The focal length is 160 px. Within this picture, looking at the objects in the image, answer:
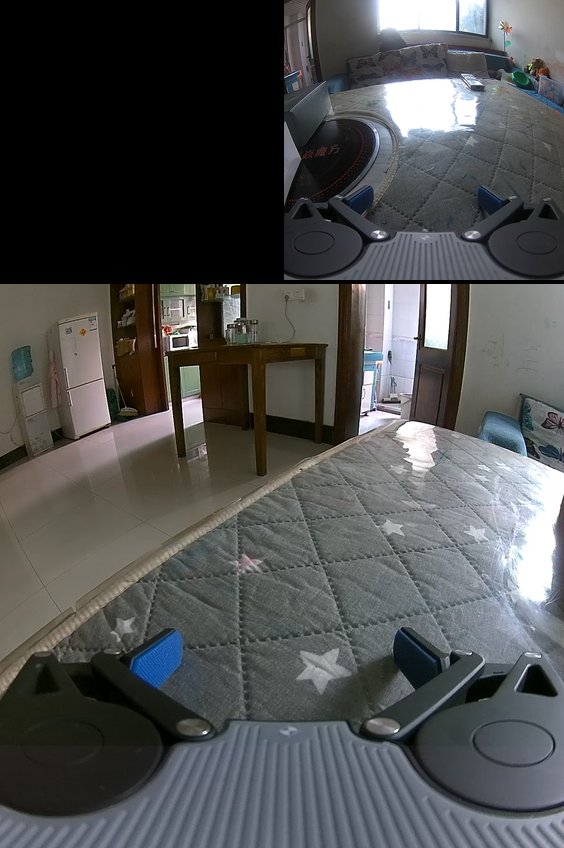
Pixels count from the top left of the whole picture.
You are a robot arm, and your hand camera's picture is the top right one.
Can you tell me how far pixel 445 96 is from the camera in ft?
1.256

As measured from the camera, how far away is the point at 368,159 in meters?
0.201

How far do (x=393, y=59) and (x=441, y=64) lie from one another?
0.561 meters

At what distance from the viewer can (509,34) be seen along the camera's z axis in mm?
1980

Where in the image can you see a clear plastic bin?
(553, 90)

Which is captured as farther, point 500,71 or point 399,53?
point 500,71

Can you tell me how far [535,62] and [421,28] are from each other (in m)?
1.881

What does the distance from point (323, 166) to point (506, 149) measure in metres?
0.259

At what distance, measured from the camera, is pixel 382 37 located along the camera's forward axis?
1549 mm

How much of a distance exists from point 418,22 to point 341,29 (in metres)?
1.326

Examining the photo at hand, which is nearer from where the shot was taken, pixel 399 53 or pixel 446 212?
pixel 446 212

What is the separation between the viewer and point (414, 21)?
2135 mm

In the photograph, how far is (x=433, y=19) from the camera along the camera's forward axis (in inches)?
86.13

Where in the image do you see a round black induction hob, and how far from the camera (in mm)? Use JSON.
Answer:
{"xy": [339, 155], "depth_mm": 209}

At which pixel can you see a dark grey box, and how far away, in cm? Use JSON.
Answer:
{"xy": [296, 110], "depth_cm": 20.0}

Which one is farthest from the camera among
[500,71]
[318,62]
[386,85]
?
[500,71]

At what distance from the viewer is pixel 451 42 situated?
2.363m

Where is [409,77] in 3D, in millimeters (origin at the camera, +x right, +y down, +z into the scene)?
(-162, -677, 1648)

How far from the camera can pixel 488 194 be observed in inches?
4.46

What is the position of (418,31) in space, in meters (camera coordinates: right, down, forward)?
(-0.094, -1.804, 2.205)
